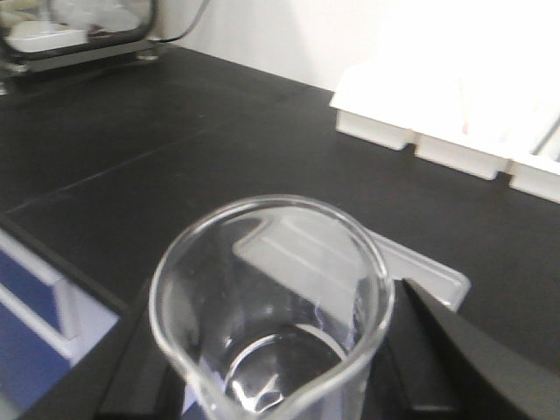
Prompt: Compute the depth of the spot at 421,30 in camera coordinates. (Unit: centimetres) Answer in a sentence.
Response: I'd estimate 88.1 centimetres.

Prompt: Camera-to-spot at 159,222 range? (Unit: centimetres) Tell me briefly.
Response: Approximately 53.9 centimetres.

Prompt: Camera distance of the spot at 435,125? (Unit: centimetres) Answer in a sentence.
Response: It's about 77.4 centimetres away.

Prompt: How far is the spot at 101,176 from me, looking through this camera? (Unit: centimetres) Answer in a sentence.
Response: It's 62.2 centimetres away.

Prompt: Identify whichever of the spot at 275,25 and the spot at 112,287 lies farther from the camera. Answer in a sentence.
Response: The spot at 275,25 is deeper.

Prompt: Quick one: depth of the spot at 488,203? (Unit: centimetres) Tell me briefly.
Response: 64.5 centimetres, roughly.

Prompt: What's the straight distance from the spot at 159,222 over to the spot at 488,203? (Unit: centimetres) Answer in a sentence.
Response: It comes to 47.2 centimetres.

